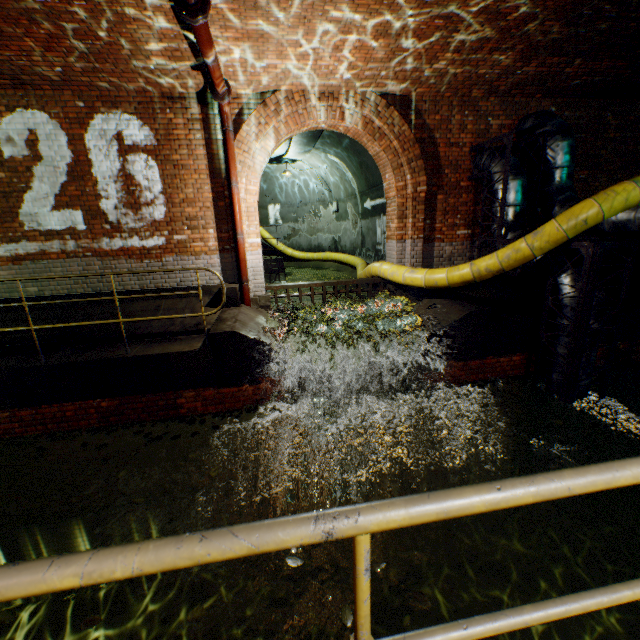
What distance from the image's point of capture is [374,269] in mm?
8141

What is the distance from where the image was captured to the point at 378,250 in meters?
11.0

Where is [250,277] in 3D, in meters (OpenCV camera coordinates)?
(-1.57, -0.96, 7.23)

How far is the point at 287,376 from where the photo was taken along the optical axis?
18.3 ft

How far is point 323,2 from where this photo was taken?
435 cm

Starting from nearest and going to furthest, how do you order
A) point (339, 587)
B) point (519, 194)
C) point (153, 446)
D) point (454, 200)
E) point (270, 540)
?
point (270, 540) < point (153, 446) < point (339, 587) < point (519, 194) < point (454, 200)

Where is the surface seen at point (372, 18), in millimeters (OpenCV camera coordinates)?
(776, -4457, 4730)

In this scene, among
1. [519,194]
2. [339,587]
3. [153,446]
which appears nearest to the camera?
[153,446]

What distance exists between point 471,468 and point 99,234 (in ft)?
30.5

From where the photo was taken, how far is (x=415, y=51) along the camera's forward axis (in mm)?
5570

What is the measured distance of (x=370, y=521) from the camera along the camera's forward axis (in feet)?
1.89

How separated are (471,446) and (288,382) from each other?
423 cm

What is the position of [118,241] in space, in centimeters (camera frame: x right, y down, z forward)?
(-422, -164, 670)

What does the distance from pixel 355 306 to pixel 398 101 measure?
15.3ft

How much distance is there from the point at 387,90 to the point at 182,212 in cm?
495

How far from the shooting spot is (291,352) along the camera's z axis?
5.48m

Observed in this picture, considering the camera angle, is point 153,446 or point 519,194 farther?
point 519,194

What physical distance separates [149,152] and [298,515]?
7640 millimetres

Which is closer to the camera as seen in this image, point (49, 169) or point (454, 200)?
point (49, 169)

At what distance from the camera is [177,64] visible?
548cm

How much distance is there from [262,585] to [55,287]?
24.0 feet

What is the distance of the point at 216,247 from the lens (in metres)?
7.04

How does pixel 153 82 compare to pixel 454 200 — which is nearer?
pixel 153 82
